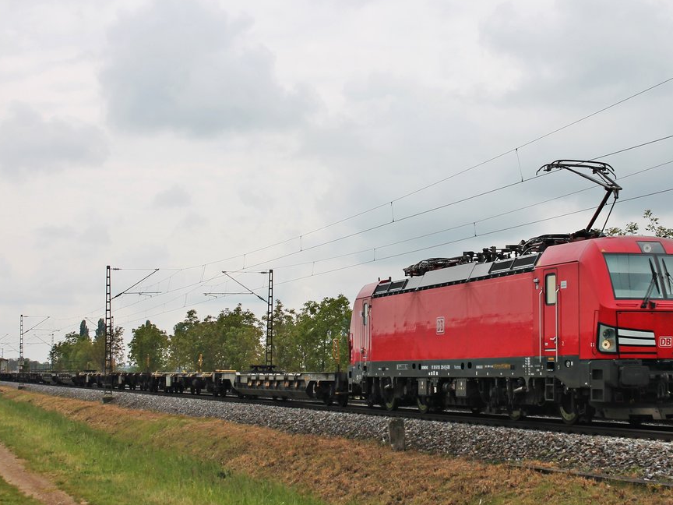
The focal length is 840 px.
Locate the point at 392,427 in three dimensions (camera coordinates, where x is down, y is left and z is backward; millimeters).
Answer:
(3835, -1238, -18255)

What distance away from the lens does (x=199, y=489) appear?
1777 cm

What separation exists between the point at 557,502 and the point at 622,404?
18.4ft

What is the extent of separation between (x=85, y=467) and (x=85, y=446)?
231 inches

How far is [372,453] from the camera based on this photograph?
710 inches

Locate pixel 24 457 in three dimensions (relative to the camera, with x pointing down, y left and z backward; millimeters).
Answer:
(5694, 8657, -23744)

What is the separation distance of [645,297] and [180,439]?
15723 millimetres

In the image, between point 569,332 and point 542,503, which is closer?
point 542,503

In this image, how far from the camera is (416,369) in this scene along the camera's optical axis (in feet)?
83.2

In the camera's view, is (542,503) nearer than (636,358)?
Yes

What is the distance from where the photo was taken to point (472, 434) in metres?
17.6

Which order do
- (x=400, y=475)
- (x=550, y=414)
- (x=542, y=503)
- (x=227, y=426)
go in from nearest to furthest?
(x=542, y=503)
(x=400, y=475)
(x=550, y=414)
(x=227, y=426)

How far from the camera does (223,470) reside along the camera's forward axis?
20.6 meters

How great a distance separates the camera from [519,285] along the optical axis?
66.6 feet

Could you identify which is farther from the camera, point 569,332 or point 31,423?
point 31,423

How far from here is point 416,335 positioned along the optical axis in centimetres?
2548

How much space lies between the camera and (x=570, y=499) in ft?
39.7

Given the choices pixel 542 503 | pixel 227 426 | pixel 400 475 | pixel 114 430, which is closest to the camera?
pixel 542 503

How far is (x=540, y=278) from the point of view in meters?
19.5

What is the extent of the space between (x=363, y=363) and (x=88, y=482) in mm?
12957

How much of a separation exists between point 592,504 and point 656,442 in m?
3.01

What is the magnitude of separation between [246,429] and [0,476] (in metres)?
7.47

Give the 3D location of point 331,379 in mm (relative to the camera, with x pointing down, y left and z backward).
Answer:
(5248, 203, -34686)
